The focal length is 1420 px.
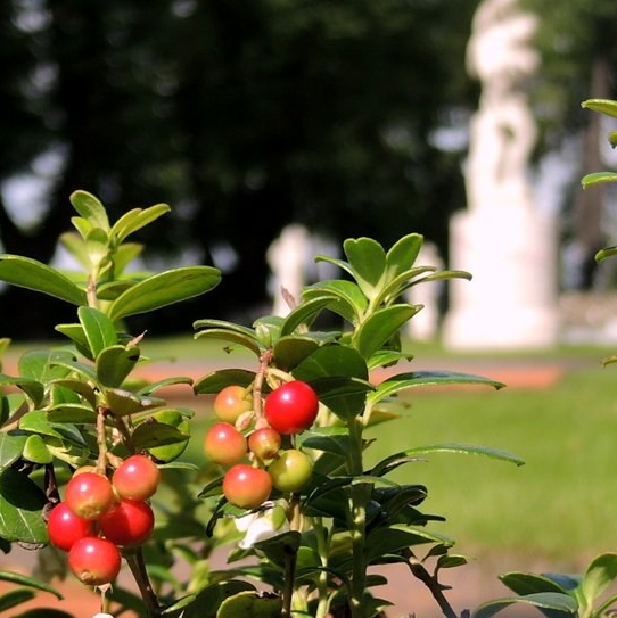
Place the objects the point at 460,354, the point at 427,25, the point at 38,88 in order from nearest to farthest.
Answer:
the point at 460,354 < the point at 38,88 < the point at 427,25

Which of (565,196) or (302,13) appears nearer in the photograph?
(302,13)

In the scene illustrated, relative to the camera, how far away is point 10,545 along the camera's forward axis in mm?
1233

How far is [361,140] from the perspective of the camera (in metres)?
30.0

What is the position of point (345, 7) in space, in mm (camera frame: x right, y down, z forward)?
(700, -5677, 26489)

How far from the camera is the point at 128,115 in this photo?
78.8 ft

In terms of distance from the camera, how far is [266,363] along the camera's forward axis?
3.15 feet

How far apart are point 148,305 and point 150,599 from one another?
0.71 ft

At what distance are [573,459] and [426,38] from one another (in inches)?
906

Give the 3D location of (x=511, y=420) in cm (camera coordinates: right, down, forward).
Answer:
(120, 66, 850)

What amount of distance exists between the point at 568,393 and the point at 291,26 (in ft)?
53.2

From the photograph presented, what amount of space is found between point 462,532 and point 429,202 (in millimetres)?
27984

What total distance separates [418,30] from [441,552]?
2825 centimetres

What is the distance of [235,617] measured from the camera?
39.0 inches

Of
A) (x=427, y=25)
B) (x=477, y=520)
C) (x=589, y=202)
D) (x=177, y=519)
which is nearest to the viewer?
(x=177, y=519)

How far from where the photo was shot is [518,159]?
1962 centimetres

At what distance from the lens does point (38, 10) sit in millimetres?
24333

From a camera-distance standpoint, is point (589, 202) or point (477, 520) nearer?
point (477, 520)

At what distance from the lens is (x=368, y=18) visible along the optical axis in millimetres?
27243

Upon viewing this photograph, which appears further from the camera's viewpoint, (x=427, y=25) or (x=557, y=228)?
(x=427, y=25)

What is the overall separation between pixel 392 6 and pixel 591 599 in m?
27.2

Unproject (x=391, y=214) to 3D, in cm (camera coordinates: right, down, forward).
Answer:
(177, -203, 3042)

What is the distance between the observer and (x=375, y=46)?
27930mm
